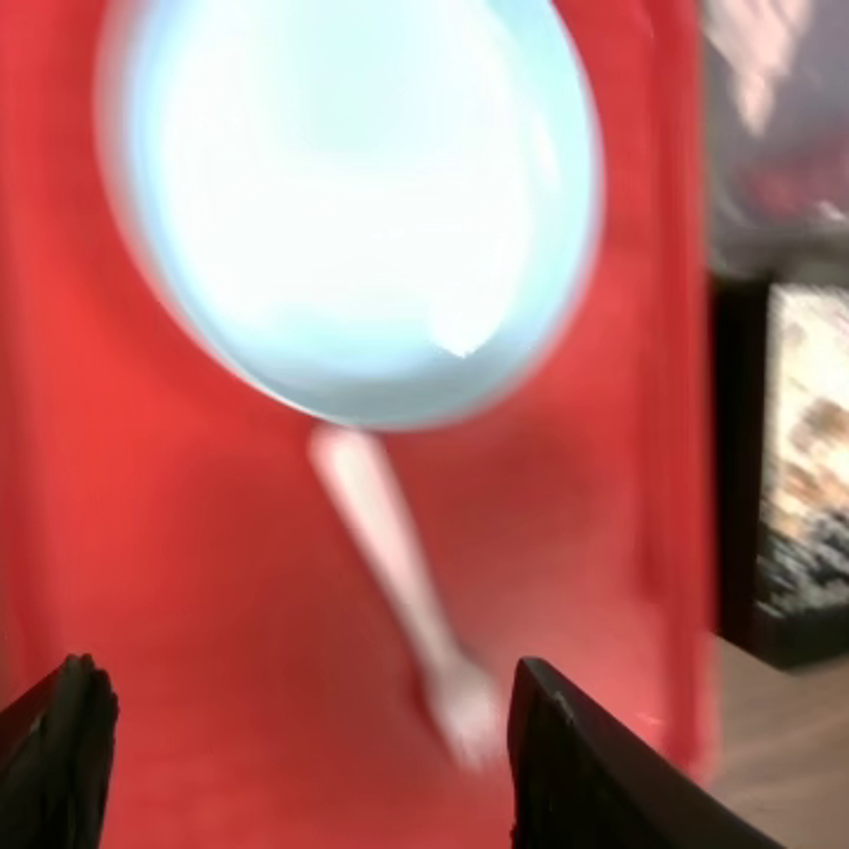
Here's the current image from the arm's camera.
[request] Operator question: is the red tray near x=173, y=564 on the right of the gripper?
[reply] no
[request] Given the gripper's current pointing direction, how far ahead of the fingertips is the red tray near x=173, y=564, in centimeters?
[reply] Counting only the direction the gripper points, the red tray near x=173, y=564 is ahead of the jaw tips by 13.9 centimeters.
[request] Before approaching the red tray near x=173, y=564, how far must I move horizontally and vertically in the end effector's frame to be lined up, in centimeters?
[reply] In the gripper's frame, pointing the fingers straight at the red tray near x=173, y=564 calls for a shift of 4.6 centimeters to the left and 8.2 centimeters down.
